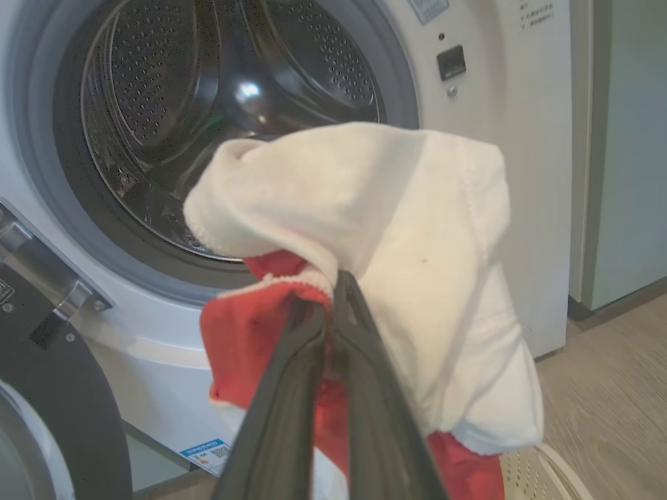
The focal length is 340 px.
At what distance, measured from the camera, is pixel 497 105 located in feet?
0.932

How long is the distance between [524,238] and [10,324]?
474 millimetres

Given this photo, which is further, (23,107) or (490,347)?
(23,107)

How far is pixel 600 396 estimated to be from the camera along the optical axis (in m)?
0.462

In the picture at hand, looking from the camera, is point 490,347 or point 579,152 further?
point 579,152

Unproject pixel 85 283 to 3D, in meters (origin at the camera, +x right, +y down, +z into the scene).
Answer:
(-0.240, 0.033, 0.334)

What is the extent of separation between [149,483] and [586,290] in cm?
71.2

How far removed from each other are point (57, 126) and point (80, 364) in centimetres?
20.5

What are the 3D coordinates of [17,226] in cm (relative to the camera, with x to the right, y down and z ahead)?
(-27.2, -2.1, 29.1)

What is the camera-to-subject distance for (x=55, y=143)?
26.3cm

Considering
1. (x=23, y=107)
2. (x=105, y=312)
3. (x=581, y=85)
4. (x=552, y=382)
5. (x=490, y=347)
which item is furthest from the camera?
(x=552, y=382)

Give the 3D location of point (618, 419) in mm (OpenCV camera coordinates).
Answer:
(376, 224, 435)

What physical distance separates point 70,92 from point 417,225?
30.1 centimetres

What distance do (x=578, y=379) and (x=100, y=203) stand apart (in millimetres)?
646

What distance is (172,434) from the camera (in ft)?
1.542

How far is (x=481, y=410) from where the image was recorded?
95mm

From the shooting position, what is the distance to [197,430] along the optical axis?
1.554ft

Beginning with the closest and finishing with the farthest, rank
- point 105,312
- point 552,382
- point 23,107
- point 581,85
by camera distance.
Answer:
1. point 23,107
2. point 581,85
3. point 105,312
4. point 552,382

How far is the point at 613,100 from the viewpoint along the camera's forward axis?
296mm

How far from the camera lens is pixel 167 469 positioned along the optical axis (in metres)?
0.525

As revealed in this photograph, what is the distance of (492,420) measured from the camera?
0.094 m

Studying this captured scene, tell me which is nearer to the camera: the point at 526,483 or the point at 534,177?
the point at 534,177

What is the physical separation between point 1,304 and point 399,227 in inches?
12.80
